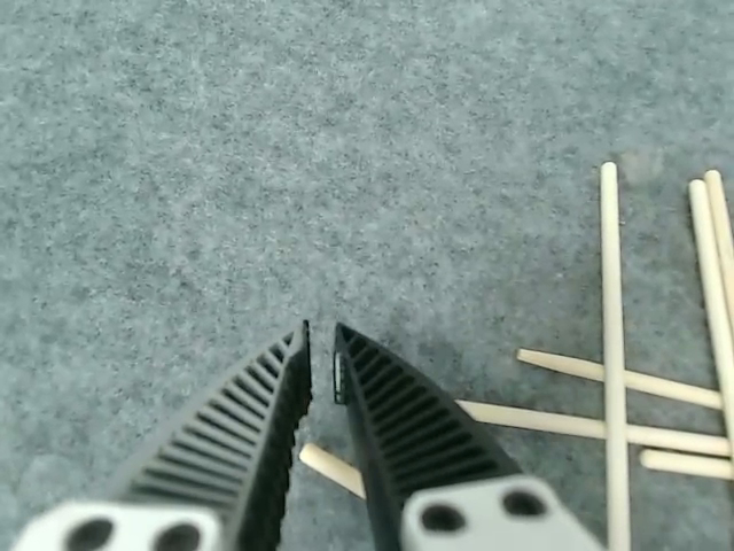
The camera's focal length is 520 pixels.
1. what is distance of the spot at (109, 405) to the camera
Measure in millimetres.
161 millimetres
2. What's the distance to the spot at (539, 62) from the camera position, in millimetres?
213 millimetres
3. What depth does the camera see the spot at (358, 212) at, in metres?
0.182 metres
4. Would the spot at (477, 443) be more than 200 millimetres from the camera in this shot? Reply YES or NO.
NO
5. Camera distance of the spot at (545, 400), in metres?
0.167 metres
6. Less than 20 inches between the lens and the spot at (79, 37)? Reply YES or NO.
YES
